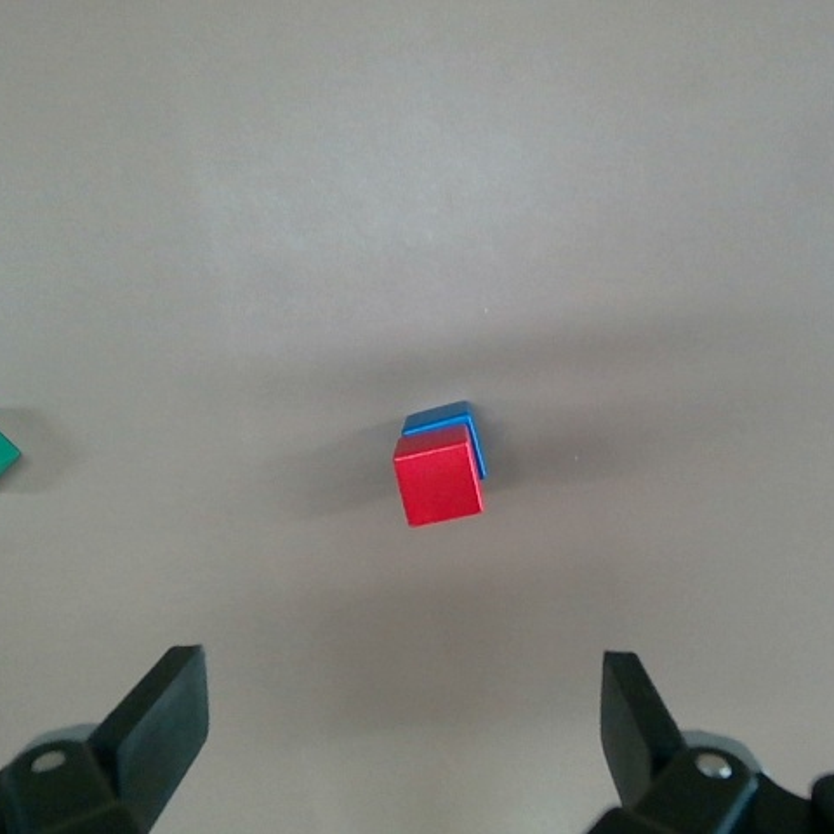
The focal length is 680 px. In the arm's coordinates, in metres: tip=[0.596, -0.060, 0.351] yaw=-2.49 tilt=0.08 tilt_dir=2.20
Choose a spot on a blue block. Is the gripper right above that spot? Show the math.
Blue block: at (447, 416)
Where the gripper would land: (435, 416)
Gap right in the picture ≈ 0.009 m
Gap up in the picture ≈ 0.000 m
Picture right, in the arm's axes = (cos(yaw), sin(yaw)) = (cos(-2.49), sin(-2.49)) = (-0.795, -0.606)
Picture up, in the arm's axes = (-sin(yaw), cos(yaw)) = (0.606, -0.795)
Move = gap right × picture right + gap up × picture up = 0.009 × (-0.795, -0.606) + 0.000 × (0.606, -0.795) = (-0.007, -0.005) m
New position = tip + move = (0.596, -0.060) + (-0.007, -0.005) = (0.589, -0.065) m
Distance to move = √((-0.007)² + (-0.005)²) = 0.009 m
Lined up (within 0.02 m)? 0.009 < 0.02, so yes
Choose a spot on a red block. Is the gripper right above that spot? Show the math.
Red block: at (436, 461)
Where the gripper would land: (435, 416)
Gap right in the picture ≈ 0.002 m
Gap up in the picture ≈ -0.018 m
Picture right, in the arm's axes = (cos(yaw), sin(yaw)) = (cos(-2.49), sin(-2.49)) = (-0.795, -0.606)
Picture up, in the arm's axes = (-sin(yaw), cos(yaw)) = (0.606, -0.795)
Move = gap right × picture right + gap up × picture up = 0.002 × (-0.795, -0.606) + (-0.018) × (0.606, -0.795) = (-0.012, 0.013) m
New position = tip + move = (0.596, -0.060) + (-0.012, 0.013) = (0.584, -0.047) m
Distance to move = √((-0.012)² + 0.013²) = 0.018 m
Lined up (within 0.02 m)? 0.018 < 0.02, so yes
